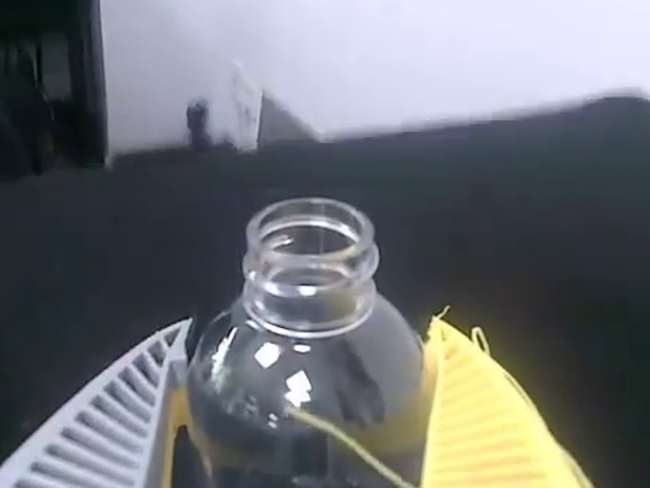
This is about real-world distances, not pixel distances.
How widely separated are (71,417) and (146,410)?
0.037 feet

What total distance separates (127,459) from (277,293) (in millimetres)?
35

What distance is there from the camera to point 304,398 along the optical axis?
0.353 ft

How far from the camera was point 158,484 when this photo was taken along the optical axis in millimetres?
95

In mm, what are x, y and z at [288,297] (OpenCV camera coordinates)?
(-6, 9, 109)

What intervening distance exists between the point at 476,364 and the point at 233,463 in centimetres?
4.6

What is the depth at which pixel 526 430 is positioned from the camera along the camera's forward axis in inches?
3.86

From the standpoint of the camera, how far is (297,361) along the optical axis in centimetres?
11.0

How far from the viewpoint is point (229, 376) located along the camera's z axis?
0.112 metres

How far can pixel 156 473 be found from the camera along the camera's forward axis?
0.095 metres

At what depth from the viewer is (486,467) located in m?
0.093

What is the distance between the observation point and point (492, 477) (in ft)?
0.297

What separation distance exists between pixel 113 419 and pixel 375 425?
0.141 ft

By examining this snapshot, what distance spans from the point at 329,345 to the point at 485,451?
3.0 cm

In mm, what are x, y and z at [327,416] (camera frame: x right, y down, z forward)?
(0, 29, 107)

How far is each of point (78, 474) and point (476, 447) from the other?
2.29 inches

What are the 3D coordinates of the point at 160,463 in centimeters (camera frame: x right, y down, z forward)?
(-2.5, 3.4, 9.8)

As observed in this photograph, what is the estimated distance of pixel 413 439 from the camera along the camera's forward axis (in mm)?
111
